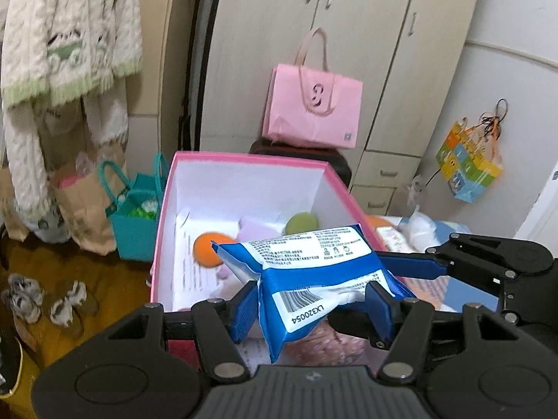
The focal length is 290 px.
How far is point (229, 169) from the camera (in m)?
0.352
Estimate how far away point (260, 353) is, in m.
0.253
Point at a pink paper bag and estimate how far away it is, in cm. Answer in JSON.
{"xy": [314, 105], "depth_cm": 91.9}
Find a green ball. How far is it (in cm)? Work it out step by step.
Pixel: (303, 223)
Opposite edges: (286, 225), (317, 219)
Apparent size = √((317 − 286)² + (225 − 219)²) = 32 px
Physical size ≈ 4.6 cm
Distance from the camera = focal length × physical size ÷ apparent size = 290 × 4.6 ÷ 32 = 41.7 cm
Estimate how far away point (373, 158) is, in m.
1.274
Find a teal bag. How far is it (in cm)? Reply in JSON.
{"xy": [135, 217], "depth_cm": 75.6}
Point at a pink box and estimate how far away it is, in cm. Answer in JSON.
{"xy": [247, 157], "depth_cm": 35.0}
